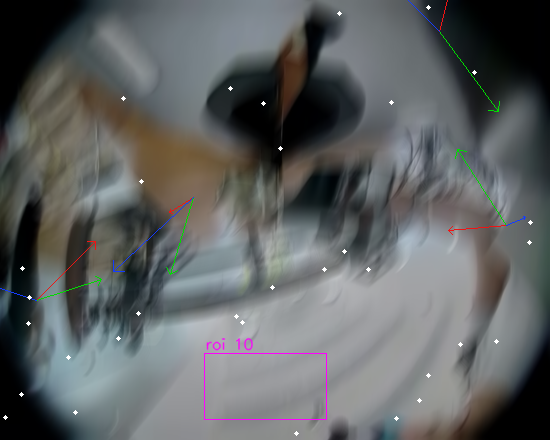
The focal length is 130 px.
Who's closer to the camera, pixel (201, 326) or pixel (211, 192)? pixel (211, 192)
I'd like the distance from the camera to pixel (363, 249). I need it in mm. 143
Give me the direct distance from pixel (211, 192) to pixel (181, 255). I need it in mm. 2150
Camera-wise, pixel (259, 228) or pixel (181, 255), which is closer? pixel (259, 228)
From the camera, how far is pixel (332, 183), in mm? 161
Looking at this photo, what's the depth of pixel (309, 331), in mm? 3827
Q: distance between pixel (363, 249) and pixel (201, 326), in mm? 4271
